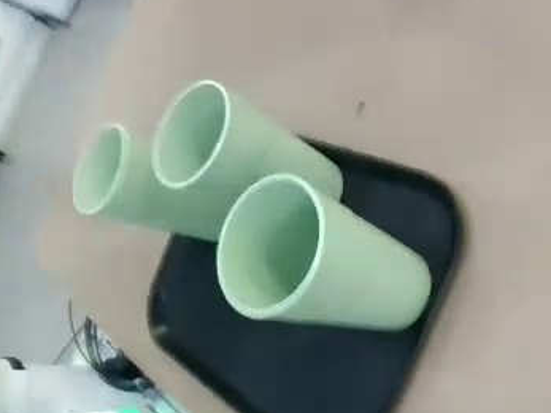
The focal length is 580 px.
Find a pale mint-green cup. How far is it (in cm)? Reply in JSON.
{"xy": [269, 262], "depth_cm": 40.3}
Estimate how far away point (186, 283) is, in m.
0.634
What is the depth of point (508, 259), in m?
0.422
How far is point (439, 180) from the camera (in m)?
0.453
